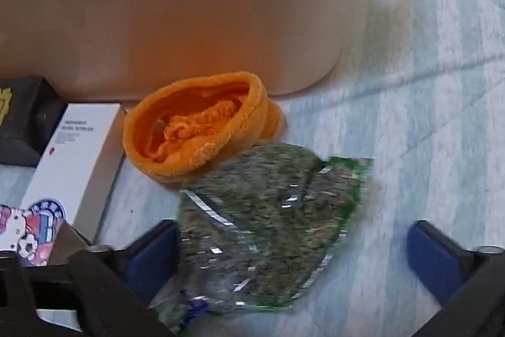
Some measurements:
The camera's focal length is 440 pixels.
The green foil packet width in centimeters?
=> 5.2 centimeters
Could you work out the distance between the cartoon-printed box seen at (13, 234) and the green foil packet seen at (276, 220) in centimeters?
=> 9.9 centimeters
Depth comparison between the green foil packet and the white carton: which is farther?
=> the white carton
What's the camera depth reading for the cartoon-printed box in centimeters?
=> 13.4 centimeters
